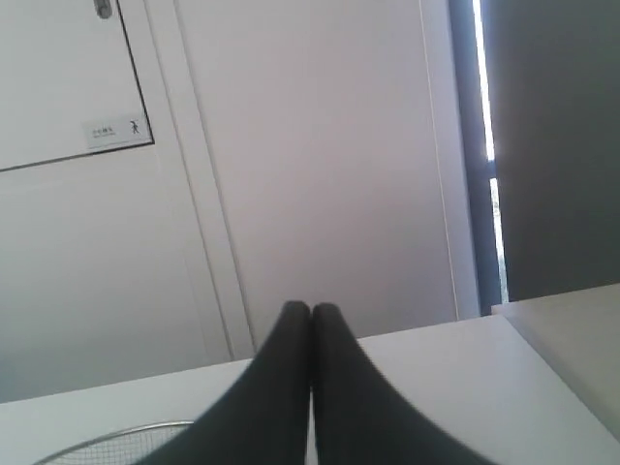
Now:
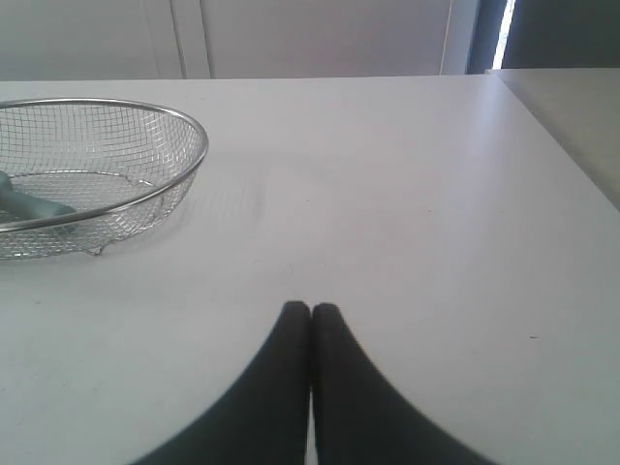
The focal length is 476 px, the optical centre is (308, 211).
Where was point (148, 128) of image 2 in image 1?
hidden
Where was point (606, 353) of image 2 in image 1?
out of view
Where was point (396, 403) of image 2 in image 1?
on the gripper
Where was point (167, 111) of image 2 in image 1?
hidden
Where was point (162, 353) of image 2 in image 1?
out of view
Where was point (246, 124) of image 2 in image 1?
hidden
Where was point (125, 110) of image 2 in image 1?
hidden
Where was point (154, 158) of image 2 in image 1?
out of view
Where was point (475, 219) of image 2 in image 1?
out of view
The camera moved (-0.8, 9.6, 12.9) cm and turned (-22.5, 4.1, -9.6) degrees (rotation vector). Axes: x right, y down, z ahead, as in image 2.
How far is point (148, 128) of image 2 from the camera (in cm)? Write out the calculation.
Same point in image 1: hidden, so can't triangulate
Estimated depth ~ 47.1 cm
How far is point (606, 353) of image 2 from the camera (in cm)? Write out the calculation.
Same point in image 1: out of view, so can't triangulate
Estimated depth ~ 29.3 cm
